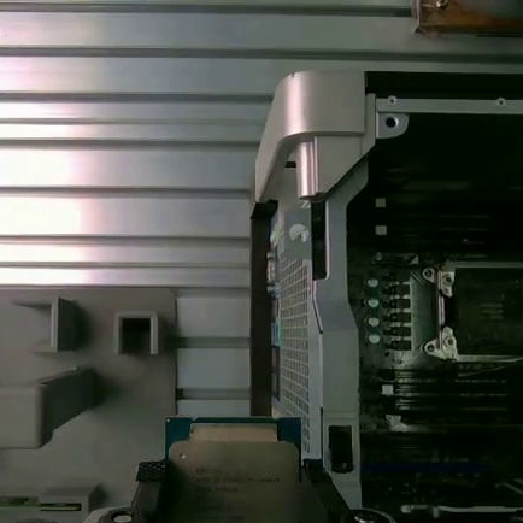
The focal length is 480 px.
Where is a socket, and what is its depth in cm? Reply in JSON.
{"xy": [492, 307], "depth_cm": 35.3}
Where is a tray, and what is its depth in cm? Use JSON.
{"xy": [25, 411], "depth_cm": 22.6}
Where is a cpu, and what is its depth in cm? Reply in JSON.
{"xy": [231, 494], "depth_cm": 15.2}
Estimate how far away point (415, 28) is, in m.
0.394
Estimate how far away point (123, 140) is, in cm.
38.8
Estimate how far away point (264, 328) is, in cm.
35.6
